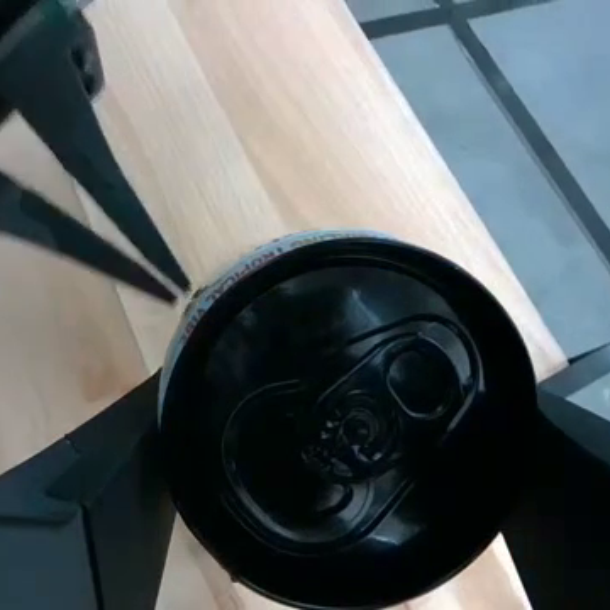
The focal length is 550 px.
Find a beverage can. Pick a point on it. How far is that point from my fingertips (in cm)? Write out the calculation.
Where the fingertips would meet: pixel (343, 395), depth ≈ 10.9 cm
Beverage can: pixel (334, 382), depth ≈ 7.8 cm
Forward = object depth − fingertip depth = 7.8 − 10.9 = -3.1 cm
Right of the fingertips ≈ -0.4 cm
Down from the fingertips ≈ -0.7 cm
Total distance = √(forward² + right² + down²) = √((-3.1)² + (-0.4)² + (-0.7)²) = 3.2 cm
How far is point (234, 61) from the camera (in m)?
0.316
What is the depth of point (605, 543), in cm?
6.7
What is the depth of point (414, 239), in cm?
29.5
